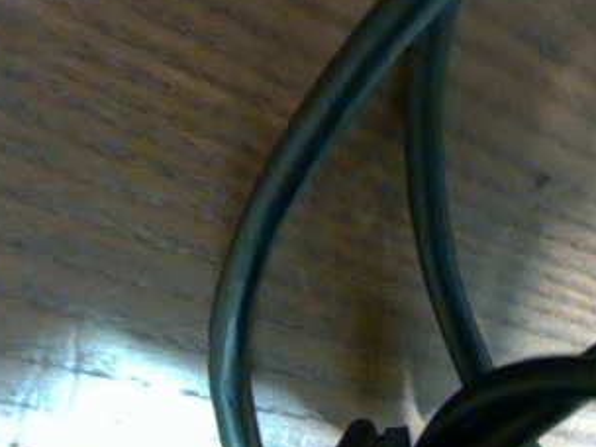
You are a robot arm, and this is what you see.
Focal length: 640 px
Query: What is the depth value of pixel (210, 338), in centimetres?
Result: 9
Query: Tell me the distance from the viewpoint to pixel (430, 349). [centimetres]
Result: 10
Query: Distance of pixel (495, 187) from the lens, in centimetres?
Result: 8
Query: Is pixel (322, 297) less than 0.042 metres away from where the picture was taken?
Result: No.
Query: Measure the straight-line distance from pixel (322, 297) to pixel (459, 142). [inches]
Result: 1
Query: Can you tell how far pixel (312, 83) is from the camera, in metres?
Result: 0.07
